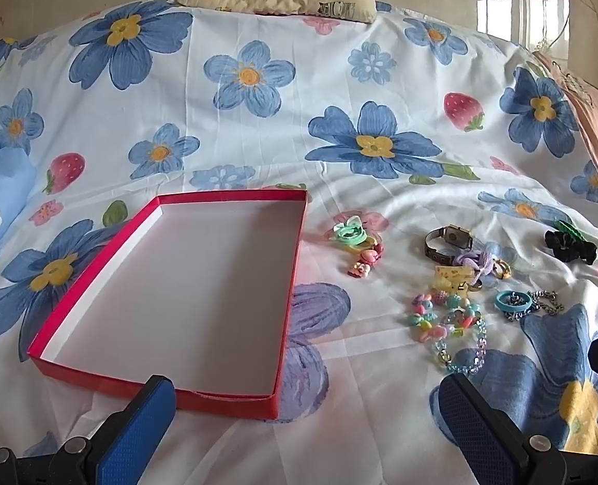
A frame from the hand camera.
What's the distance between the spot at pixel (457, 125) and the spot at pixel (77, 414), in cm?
Roughly 85.3cm.
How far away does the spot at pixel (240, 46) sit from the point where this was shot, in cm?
Roughly 55.5cm.
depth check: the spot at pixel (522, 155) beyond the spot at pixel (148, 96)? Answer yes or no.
Yes.
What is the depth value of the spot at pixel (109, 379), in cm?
Roughly 16.6cm.
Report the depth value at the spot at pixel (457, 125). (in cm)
Roughly 67.2cm.
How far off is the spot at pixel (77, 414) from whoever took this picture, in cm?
Roughly 16.9cm.
